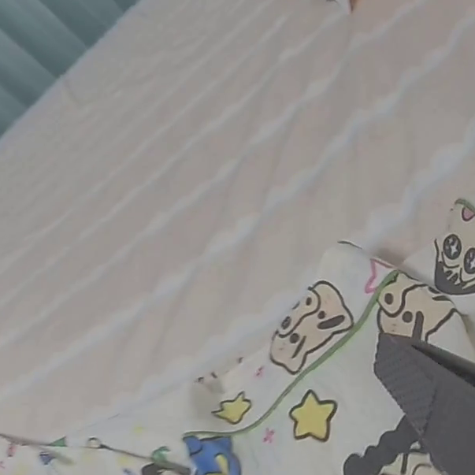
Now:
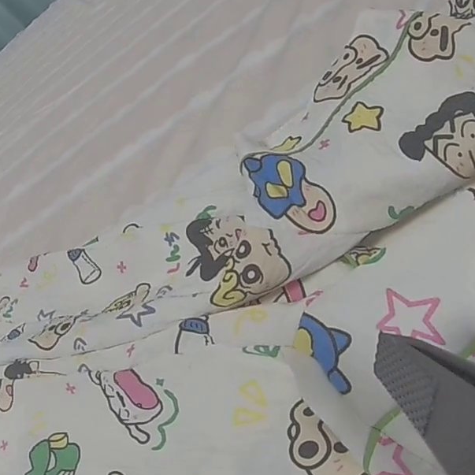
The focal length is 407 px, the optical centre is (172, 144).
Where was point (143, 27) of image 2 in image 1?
[122, 156]
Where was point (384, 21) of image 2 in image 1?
[351, 276]
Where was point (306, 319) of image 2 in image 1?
out of view
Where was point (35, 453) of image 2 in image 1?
out of view
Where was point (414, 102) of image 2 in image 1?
[370, 409]
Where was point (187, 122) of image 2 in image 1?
[153, 314]
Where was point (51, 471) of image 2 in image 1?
out of view
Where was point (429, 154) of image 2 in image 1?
out of view
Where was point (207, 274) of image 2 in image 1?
out of view
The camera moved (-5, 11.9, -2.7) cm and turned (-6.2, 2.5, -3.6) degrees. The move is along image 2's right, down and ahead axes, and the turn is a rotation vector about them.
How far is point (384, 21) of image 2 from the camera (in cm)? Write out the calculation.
Same point in image 1: (351, 276)
Lens distortion: too large to triangulate
Depth ~ 22.0 cm
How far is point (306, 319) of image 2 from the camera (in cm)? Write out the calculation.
Same point in image 1: out of view, so can't triangulate
Depth ~ 15.7 cm
